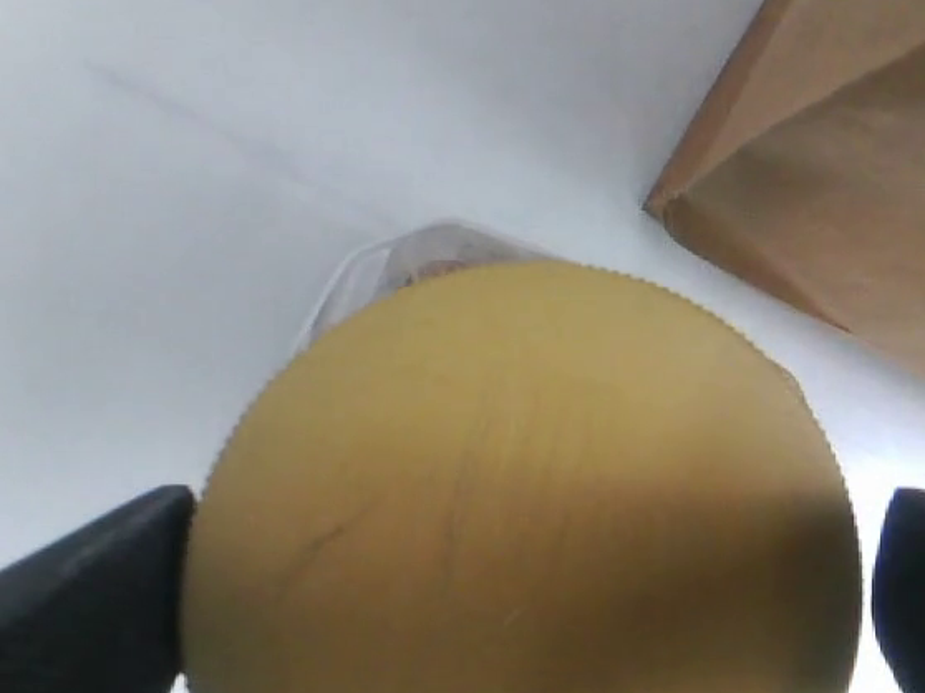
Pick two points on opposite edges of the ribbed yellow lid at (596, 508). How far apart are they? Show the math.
True size ≈ 9.1 cm
Edge pixels: (198, 508), (851, 508)
Apparent size = 851 − 198 = 653 px
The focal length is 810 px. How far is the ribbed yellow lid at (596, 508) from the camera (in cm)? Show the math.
Depth = focal length × true size ÷ apparent size = 810 × 9.1 ÷ 653 = 11.3 cm
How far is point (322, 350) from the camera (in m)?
0.11
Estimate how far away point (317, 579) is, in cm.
10.9
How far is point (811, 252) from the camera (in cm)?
20.0
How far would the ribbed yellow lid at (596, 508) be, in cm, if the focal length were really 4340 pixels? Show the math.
Depth = focal length × true size ÷ apparent size = 4340 × 9.1 ÷ 653 = 60.5 cm
